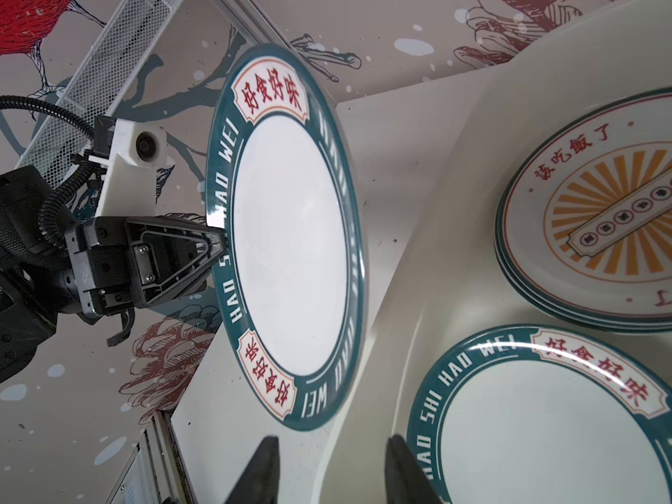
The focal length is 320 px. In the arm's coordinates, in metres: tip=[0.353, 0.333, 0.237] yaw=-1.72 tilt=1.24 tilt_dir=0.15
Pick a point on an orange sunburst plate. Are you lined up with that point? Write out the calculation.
Orange sunburst plate: at (642, 213)
Going straight down, the gripper lands at: (521, 491)
Offset right in the picture ≈ 0.141 m
Offset up in the picture ≈ 0.153 m
Picture right, in the arm's axes = (cos(yaw), sin(yaw)) = (cos(-1.72), sin(-1.72)) = (-0.149, -0.989)
Picture up, in the arm's axes = (-sin(yaw), cos(yaw)) = (0.989, -0.149)
Move = offset right × picture right + offset up × picture up = 0.141 × (-0.149, -0.989) + 0.153 × (0.989, -0.149) = (0.130, -0.162) m
Target = tip + move = (0.353, 0.333) + (0.130, -0.162) = (0.483, 0.171) m
Distance to move = √(0.130² + (-0.162)²) = 0.208 m
Lined up (within 0.02 m)? 0.208 ≥ 0.02, so no
